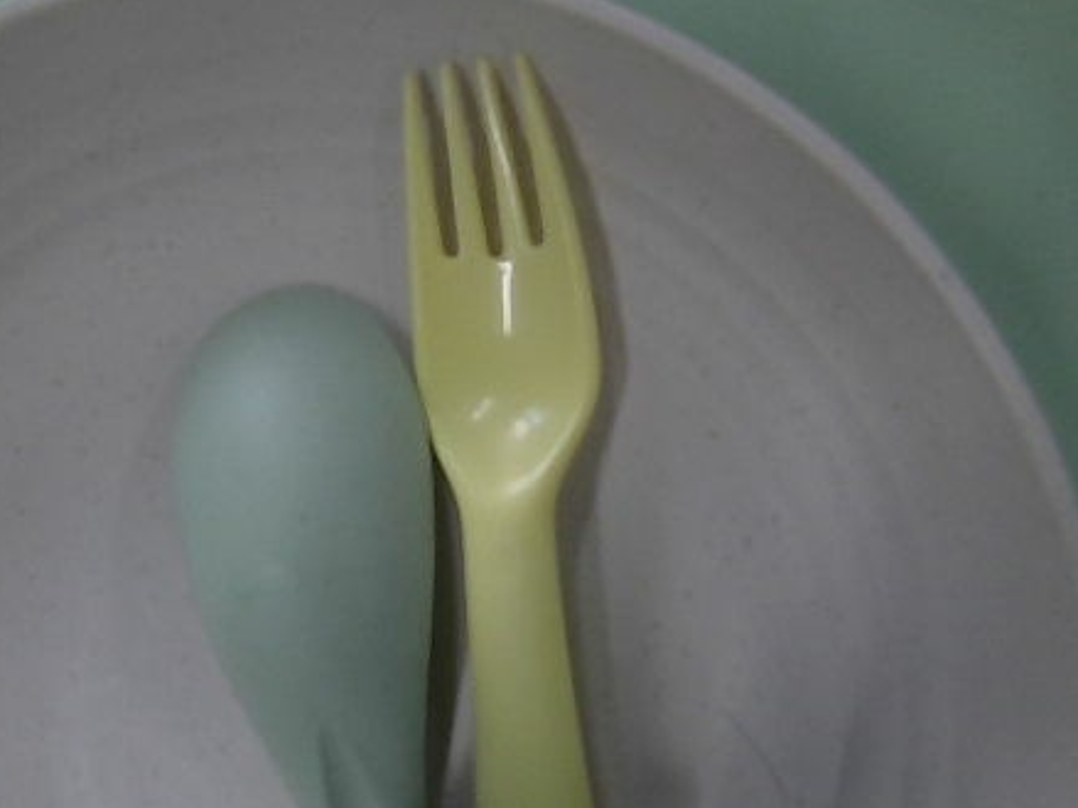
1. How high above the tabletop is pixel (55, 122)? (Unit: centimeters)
1.6 cm.
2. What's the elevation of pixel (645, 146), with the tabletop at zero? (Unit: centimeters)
1.6 cm.
